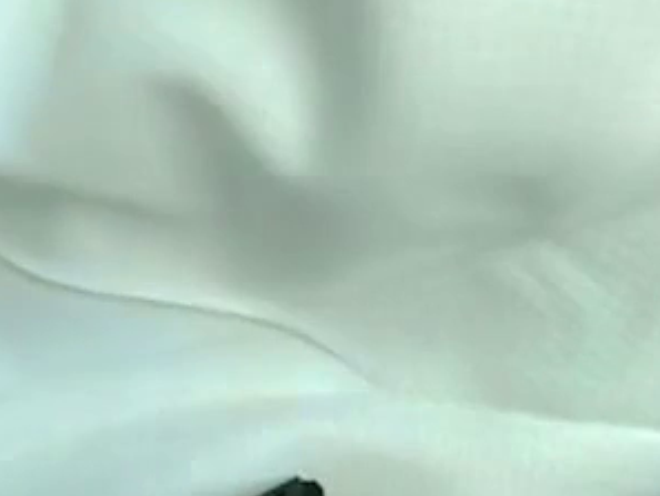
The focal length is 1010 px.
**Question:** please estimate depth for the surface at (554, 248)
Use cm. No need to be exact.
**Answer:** Somewhere near 13 centimetres.

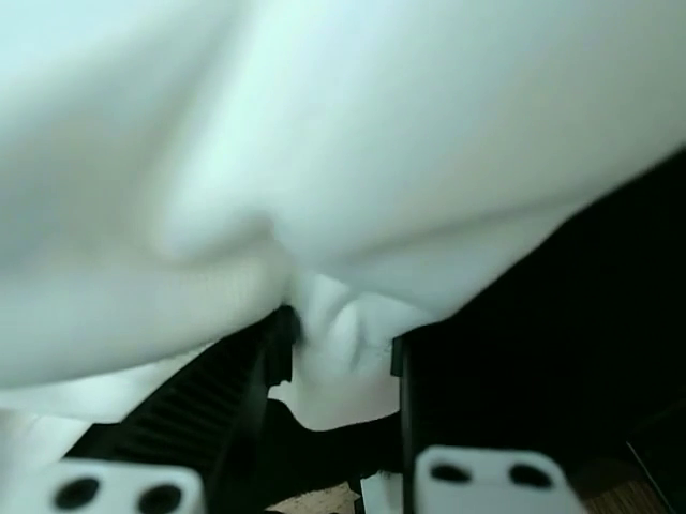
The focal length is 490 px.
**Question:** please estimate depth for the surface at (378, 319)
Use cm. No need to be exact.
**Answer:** Somewhere near 14 centimetres.

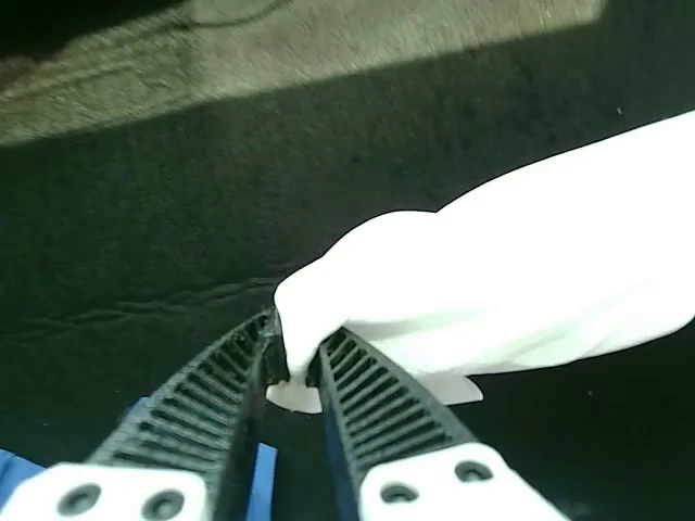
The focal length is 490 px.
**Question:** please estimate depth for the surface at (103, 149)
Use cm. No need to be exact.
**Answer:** Somewhere near 35 centimetres.

